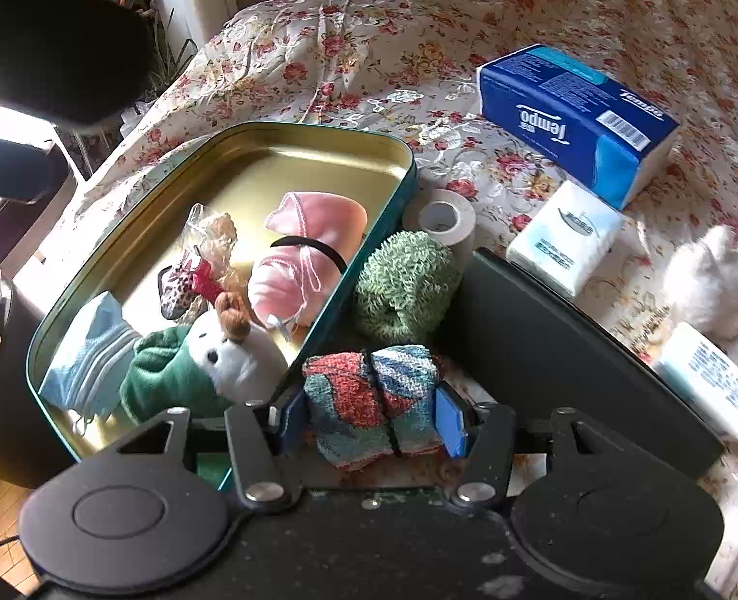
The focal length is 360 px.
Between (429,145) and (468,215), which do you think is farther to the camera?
(429,145)

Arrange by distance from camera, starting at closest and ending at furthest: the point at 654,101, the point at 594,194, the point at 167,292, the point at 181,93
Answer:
the point at 167,292
the point at 594,194
the point at 654,101
the point at 181,93

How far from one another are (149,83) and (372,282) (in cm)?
85.2

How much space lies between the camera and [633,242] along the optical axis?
0.209 metres

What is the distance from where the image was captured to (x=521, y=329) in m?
0.161

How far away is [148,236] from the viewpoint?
10.48 inches

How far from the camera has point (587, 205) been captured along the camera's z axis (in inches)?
7.84

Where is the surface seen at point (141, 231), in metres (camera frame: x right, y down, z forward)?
(-0.194, -0.059, 0.261)

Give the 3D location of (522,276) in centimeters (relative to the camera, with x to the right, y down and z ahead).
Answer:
(7.3, -1.1, 16.2)

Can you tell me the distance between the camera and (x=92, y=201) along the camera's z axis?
331 millimetres

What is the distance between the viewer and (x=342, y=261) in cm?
19.9

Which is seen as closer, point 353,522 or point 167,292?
point 353,522

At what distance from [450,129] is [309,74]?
179 millimetres

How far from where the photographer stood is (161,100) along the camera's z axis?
391 mm

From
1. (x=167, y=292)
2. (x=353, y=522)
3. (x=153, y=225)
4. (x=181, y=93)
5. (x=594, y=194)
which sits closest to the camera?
(x=353, y=522)

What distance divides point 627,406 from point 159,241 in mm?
338

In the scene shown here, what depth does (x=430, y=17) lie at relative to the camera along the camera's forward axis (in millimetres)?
326

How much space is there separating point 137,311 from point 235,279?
102 mm

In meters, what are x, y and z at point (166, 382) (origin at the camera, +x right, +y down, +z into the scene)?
(-0.089, 0.036, 0.138)

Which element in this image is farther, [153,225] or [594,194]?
[153,225]

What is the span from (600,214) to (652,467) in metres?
0.193

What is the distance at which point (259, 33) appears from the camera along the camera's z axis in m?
0.336

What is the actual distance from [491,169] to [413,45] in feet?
0.640
